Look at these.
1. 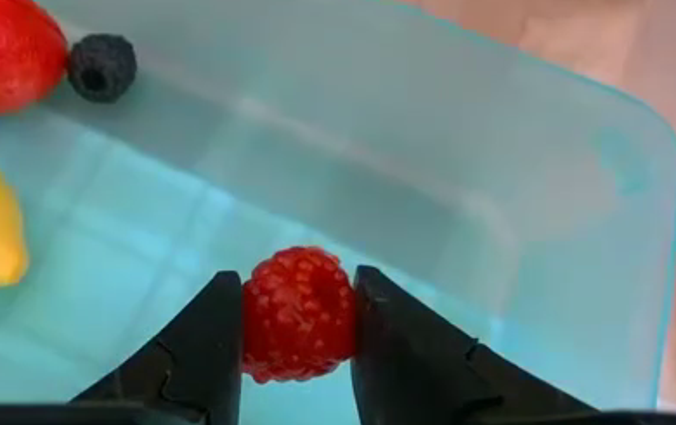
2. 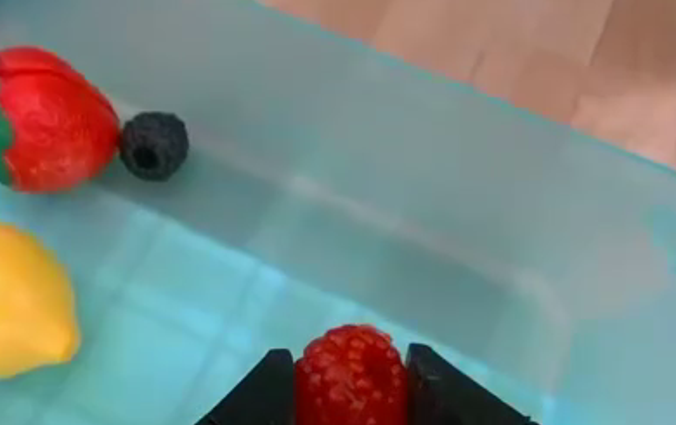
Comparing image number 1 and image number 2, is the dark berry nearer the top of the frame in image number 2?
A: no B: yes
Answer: A: no
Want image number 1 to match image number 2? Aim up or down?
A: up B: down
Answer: A: up
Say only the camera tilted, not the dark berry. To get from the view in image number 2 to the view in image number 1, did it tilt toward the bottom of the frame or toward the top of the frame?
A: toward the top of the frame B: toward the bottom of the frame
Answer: B: toward the bottom of the frame
